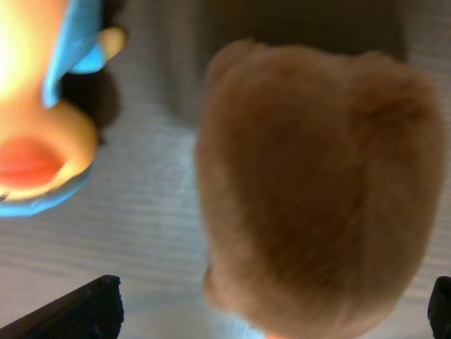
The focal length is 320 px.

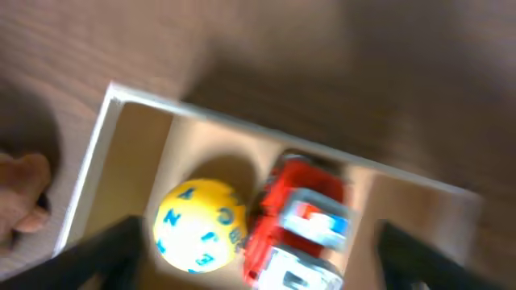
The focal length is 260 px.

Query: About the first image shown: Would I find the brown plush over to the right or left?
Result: Right.
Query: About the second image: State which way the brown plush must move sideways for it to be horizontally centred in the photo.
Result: Right.
